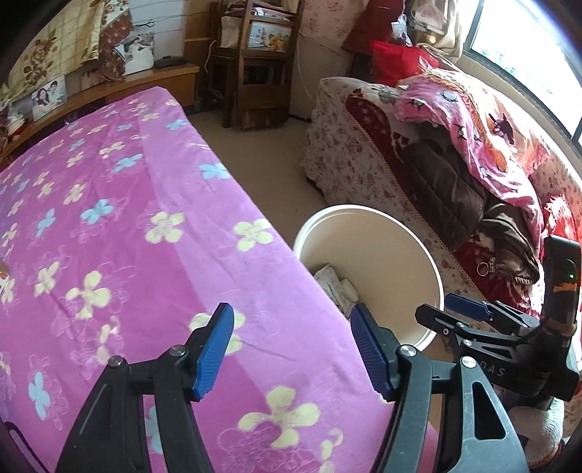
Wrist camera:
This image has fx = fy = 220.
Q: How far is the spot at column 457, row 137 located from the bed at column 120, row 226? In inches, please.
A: 25.3
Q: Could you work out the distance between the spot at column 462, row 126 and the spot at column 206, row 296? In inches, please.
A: 23.6
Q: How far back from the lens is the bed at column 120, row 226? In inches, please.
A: 6.5
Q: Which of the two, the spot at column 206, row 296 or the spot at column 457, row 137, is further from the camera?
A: spot at column 457, row 137
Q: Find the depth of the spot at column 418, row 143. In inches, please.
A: 17.1
